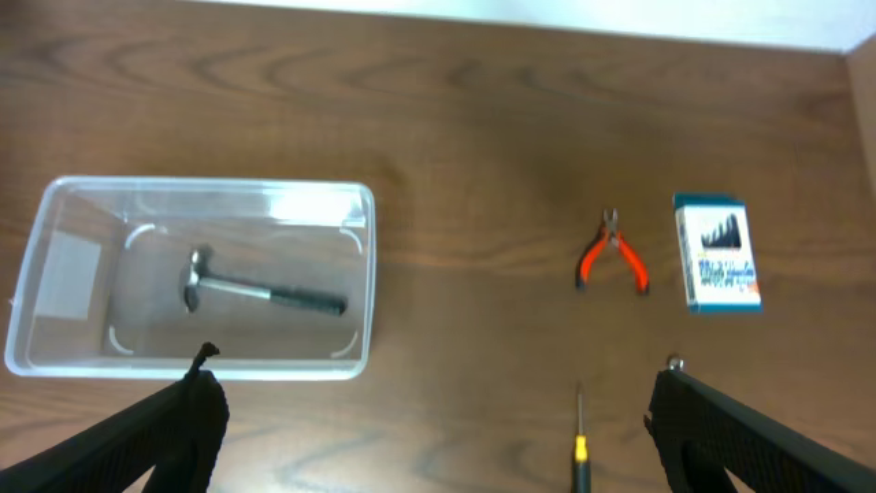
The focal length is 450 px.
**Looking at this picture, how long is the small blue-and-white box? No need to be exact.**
144 millimeters

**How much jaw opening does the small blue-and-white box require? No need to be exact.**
84 millimeters

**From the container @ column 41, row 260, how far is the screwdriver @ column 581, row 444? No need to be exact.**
561 millimeters

